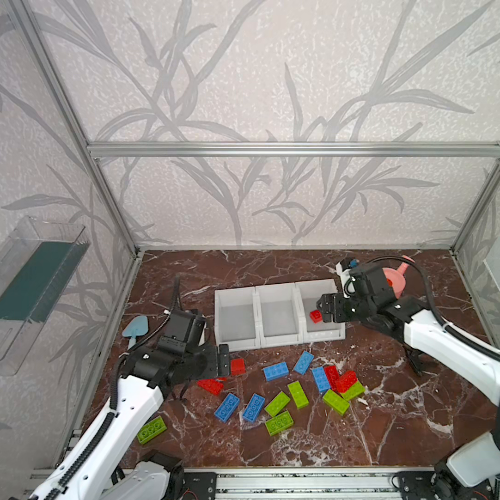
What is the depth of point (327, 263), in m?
1.19
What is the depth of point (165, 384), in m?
0.53
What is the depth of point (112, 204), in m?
1.09
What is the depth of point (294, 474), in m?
0.78
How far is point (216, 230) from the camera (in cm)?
121.3
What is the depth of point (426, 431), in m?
0.84
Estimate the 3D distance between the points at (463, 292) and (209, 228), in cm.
88.6
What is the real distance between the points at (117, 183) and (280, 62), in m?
0.61
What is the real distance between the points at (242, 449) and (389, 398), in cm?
39.5
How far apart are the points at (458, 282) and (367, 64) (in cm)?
72.9
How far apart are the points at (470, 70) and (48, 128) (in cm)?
104.4
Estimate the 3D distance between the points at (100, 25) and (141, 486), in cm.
94.2
